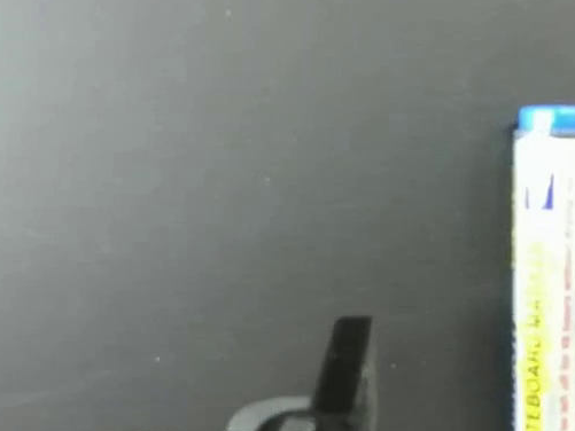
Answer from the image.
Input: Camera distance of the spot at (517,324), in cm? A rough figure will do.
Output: 18cm
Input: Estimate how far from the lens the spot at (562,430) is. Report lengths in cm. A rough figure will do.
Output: 18cm
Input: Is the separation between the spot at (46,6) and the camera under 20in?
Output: yes
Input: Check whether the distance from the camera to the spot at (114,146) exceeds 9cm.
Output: yes
